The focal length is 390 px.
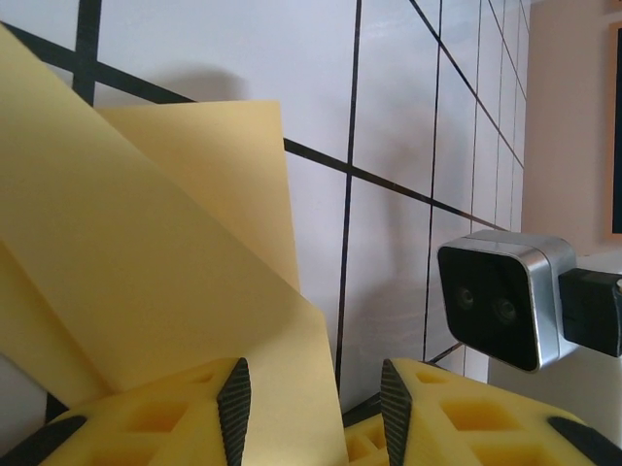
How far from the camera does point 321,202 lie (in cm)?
13.7

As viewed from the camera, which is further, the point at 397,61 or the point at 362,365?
the point at 397,61

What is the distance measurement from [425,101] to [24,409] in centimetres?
22.0

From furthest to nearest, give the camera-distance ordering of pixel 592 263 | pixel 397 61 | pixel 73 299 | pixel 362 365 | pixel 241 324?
pixel 397 61 > pixel 362 365 > pixel 592 263 > pixel 241 324 > pixel 73 299

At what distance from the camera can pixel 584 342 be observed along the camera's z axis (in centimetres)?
11.8

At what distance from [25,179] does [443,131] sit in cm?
23.5

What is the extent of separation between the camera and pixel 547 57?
0.601 m

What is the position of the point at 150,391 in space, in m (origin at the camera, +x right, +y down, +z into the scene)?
(-0.031, 0.030, 0.073)

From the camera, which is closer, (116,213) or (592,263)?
(116,213)

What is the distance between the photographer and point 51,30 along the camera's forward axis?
0.221ft

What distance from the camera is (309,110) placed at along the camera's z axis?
13.0cm

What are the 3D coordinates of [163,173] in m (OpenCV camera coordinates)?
(-0.029, -0.012, 0.077)

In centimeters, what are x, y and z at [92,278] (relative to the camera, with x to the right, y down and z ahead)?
(-3.9, 0.8, 7.0)

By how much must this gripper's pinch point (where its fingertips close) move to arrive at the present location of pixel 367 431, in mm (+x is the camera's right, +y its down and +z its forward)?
(19, 35, 41)

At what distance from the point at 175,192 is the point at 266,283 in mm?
33

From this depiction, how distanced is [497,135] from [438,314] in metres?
0.233

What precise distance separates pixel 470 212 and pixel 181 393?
0.946 feet

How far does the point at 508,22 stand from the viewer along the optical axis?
1.394ft

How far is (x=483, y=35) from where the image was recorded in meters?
0.332

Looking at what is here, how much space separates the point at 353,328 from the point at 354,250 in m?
0.032

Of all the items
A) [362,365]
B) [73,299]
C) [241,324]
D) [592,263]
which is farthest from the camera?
[362,365]

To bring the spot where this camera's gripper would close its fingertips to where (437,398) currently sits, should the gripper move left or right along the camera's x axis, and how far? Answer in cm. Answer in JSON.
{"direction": "right", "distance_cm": 2.2}

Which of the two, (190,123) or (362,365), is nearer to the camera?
(190,123)

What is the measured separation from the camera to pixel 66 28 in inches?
2.73

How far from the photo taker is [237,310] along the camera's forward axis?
0.091 meters

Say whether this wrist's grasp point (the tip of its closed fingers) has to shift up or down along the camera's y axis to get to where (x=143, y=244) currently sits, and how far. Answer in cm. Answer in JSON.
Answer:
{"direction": "up", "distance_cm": 3.2}

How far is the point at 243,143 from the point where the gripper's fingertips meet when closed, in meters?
0.060
